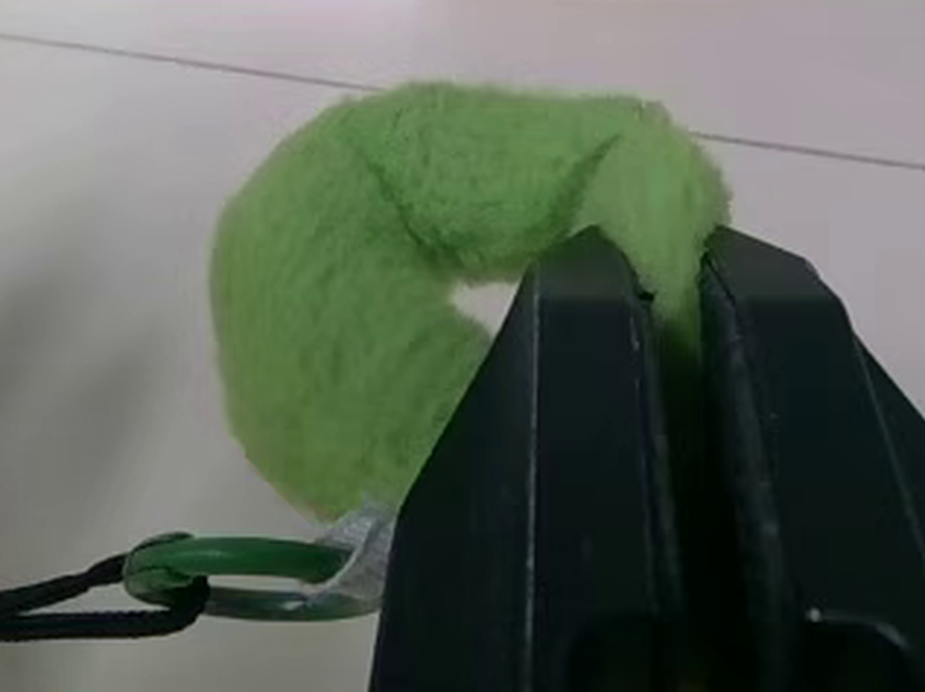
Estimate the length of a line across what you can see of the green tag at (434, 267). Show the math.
Real size ≈ 4.7 cm
Edges: (223, 379), (691, 133)
Apparent size = √((691 − 223)² + (379 − 133)²) = 529 px
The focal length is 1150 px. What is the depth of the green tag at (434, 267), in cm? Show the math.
Distance = focal length × real size / apparent size = 1150 × 4.7 / 529 = 10.2 cm
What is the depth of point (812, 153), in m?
0.279
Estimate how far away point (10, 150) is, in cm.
29.4
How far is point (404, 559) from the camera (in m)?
0.064
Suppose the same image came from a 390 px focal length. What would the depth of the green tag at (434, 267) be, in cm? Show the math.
Distance = focal length × real size / apparent size = 390 × 4.7 / 529 = 3.5 cm
